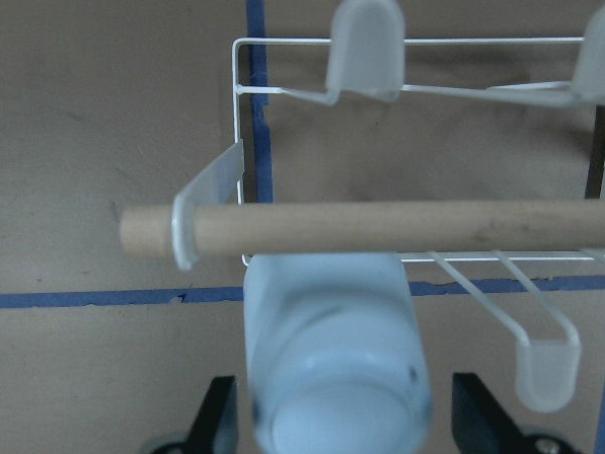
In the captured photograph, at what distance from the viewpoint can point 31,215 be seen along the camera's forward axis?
0.293 m

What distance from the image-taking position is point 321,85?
0.905 feet

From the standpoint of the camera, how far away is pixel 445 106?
281 millimetres

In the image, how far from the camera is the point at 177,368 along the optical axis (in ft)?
1.053

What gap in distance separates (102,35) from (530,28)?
0.246m

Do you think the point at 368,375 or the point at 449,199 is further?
the point at 449,199

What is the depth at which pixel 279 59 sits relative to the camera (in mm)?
272

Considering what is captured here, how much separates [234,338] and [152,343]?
0.055m

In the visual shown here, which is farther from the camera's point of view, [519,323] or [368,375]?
[519,323]

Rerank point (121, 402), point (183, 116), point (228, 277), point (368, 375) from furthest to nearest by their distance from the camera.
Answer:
point (121, 402), point (228, 277), point (183, 116), point (368, 375)

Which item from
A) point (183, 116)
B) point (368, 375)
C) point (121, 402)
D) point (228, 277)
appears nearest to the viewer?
point (368, 375)

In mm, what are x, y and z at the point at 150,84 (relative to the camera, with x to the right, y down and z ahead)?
(-88, -83, 275)

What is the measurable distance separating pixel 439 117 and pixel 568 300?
0.504 feet

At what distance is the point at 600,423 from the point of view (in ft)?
1.112

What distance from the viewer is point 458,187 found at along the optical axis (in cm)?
29.4

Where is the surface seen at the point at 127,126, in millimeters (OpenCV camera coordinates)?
(-104, -60, 281)

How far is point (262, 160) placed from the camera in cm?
28.6

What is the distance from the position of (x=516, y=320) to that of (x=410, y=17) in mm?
207

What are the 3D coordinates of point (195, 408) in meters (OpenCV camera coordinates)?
(-0.075, 0.127, 0.329)

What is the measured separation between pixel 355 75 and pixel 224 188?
9.8 cm

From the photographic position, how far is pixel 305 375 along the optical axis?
14.6 centimetres

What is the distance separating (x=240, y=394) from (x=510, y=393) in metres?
0.189

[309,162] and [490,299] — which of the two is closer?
[309,162]
